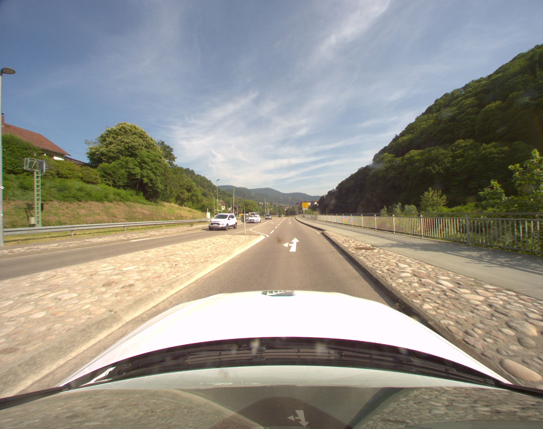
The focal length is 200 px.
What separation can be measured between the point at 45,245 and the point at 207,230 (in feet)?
34.3

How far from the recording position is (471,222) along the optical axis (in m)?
7.33

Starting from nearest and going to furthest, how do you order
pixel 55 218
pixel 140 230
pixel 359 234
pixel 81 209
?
pixel 359 234
pixel 140 230
pixel 55 218
pixel 81 209

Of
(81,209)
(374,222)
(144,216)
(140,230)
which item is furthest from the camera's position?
(144,216)

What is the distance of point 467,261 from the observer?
542cm

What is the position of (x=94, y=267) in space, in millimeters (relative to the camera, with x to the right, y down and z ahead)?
(-4279, 1270, 4811)

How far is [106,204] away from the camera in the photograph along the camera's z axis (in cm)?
3010

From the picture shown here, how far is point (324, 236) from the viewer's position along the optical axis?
13.6m

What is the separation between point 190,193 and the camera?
184 feet

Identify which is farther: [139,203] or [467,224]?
[139,203]

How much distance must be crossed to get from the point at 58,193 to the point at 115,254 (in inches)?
1110

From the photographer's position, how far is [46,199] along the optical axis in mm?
23609

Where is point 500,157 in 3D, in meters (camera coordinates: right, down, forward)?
(80.95, -19.63, 72.95)

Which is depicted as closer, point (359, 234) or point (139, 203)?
point (359, 234)

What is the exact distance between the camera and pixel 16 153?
23.6m

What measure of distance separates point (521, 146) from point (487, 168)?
1032cm

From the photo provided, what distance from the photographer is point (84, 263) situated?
5.35 m

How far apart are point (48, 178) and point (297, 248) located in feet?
119

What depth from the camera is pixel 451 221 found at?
8.17m

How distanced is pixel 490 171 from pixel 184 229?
4246 inches

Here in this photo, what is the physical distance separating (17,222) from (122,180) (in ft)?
67.8

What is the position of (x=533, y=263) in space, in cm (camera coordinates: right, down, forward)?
(628, 120, 495)

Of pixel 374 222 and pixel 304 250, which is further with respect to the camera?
pixel 374 222
